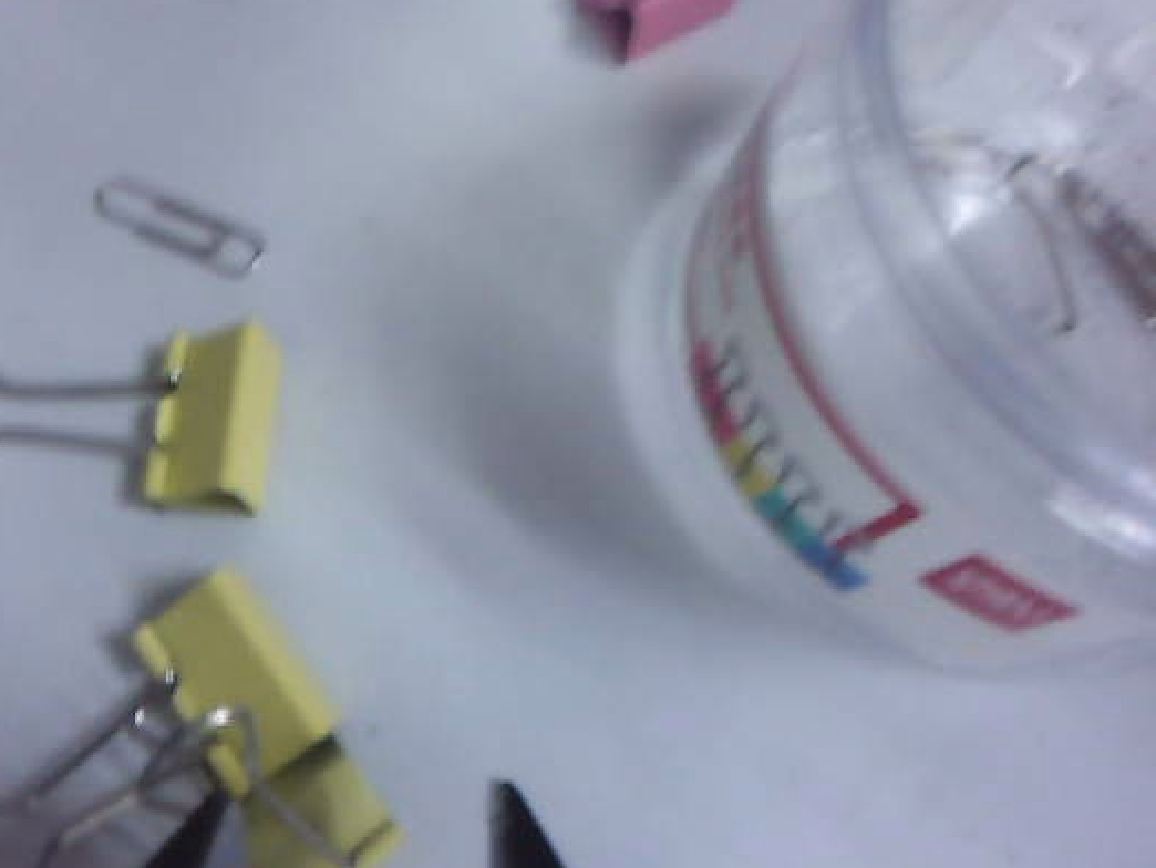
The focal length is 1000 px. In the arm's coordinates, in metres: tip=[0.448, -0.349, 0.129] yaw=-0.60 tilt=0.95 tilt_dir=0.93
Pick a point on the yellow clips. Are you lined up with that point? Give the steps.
Yellow clips: pixel (218, 446)
Going straight down, the gripper lands at: (373, 837)
Offset right in the picture ≈ -0.025 m
Offset up in the picture ≈ 0.049 m
Picture right, in the arm's axes = (cos(yaw), sin(yaw)) = (cos(-0.60), sin(-0.60)) = (0.825, -0.565)
Picture up, in the arm's axes = (-sin(yaw), cos(yaw)) = (0.565, 0.825)
Move = offset right × picture right + offset up × picture up = -0.025 × (0.825, -0.565) + 0.049 × (0.565, 0.825) = (0.007, 0.055) m
Goal = tip + move = (0.448, -0.349) + (0.007, 0.055) = (0.455, -0.294) m
Length of the move = √(0.007² + 0.055²) = 0.055 m
Lined up (within 0.02 m)? 0.055 ≥ 0.02, so no
